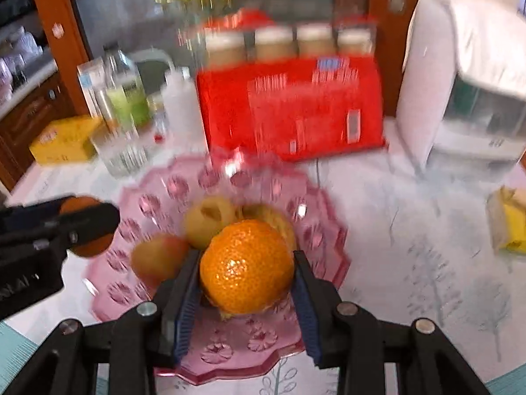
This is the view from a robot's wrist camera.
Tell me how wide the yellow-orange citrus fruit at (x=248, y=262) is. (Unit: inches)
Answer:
1.5 in.
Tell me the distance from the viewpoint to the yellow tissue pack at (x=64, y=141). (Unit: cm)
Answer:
47.0 cm.
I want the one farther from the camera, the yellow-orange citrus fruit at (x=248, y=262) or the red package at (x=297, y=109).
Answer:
The red package.
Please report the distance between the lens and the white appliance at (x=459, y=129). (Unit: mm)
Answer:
284 mm.
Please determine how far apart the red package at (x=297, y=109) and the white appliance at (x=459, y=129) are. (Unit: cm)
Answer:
24.1 cm.
